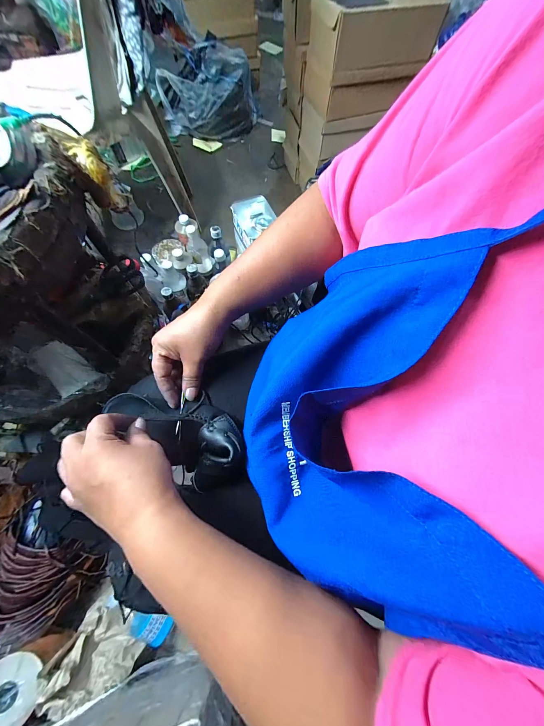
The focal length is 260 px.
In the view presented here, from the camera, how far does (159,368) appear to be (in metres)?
0.311

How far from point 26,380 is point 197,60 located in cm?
139.9

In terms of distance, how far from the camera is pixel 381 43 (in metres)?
0.697

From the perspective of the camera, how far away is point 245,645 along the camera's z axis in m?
0.165

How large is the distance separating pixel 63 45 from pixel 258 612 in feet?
5.941

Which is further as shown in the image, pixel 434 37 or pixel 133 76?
pixel 434 37

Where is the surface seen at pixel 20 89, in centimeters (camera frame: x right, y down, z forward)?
(-64.6, -70.2, 69.9)

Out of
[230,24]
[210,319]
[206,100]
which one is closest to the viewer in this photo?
[210,319]

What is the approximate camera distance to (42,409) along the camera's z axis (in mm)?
443

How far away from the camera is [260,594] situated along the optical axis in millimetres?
181

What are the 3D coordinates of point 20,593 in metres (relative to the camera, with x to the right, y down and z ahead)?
(-0.498, 0.457, 0.522)

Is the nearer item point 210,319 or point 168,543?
point 168,543

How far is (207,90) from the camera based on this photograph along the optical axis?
1.126m

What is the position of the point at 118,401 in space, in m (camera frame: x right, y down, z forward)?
(-0.186, 0.048, 0.320)

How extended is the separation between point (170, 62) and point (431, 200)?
5.363ft

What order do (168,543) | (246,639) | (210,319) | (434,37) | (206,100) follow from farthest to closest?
(206,100), (434,37), (210,319), (168,543), (246,639)

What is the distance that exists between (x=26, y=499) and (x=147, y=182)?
119.7 centimetres

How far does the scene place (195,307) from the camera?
0.307 meters

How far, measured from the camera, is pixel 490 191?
0.128 metres

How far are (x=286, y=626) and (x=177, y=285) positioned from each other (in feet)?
2.668

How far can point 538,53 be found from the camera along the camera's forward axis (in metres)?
0.114

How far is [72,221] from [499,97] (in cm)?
43.8

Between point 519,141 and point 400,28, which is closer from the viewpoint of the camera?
point 519,141
